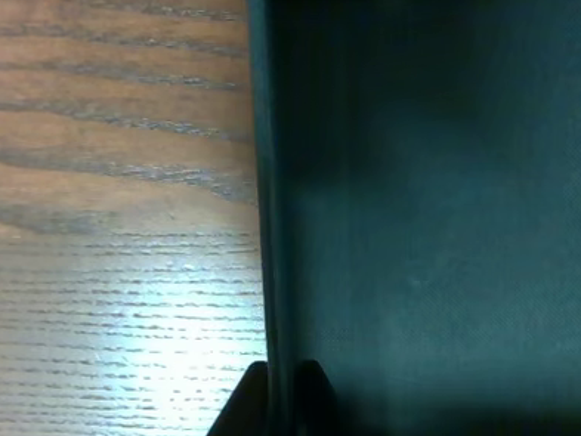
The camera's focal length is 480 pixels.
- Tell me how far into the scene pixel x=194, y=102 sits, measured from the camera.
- 0.140 m
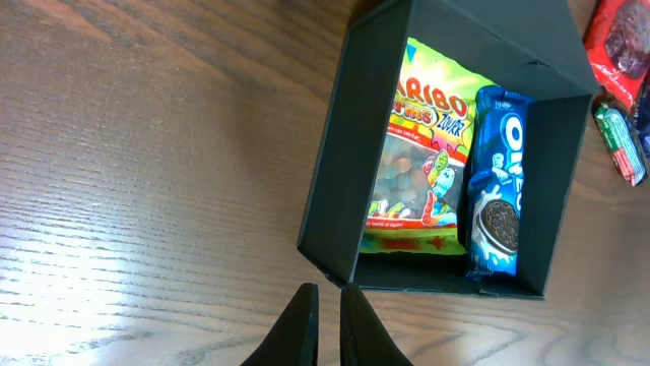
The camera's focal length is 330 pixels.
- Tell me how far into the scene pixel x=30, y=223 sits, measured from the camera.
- 0.192 m
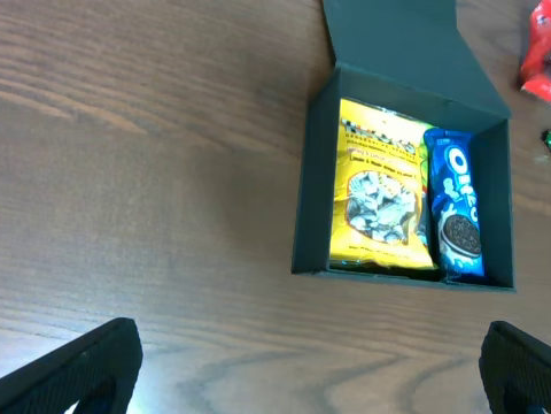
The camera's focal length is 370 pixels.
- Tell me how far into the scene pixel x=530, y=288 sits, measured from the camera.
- 0.431 m
